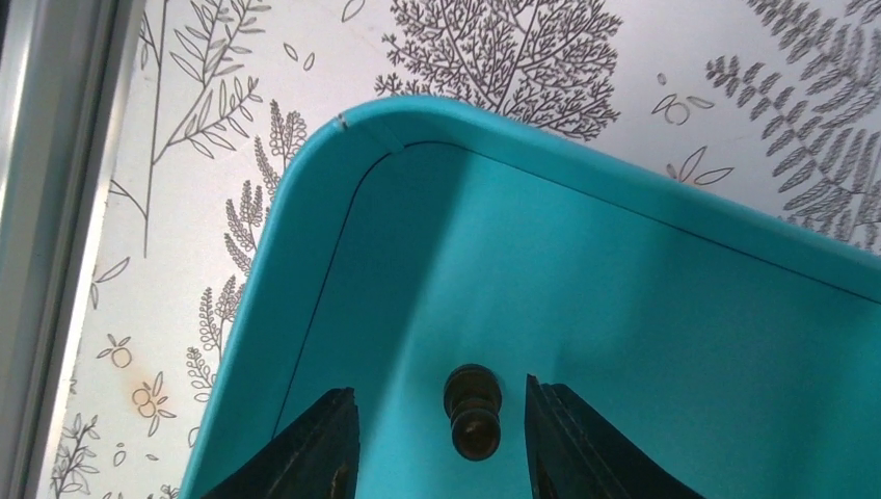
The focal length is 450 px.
**Work out how much the end effector should move sideways and vertically to point at the teal tray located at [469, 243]. [millimeters] Answer in a sentence.**
Move 4 mm right and 23 mm up to align with the teal tray.

**How far is the teal tray beyond where the jaws currently end, along the gripper axis in millimeters? Tell me briefly.**
Approx. 37 mm.

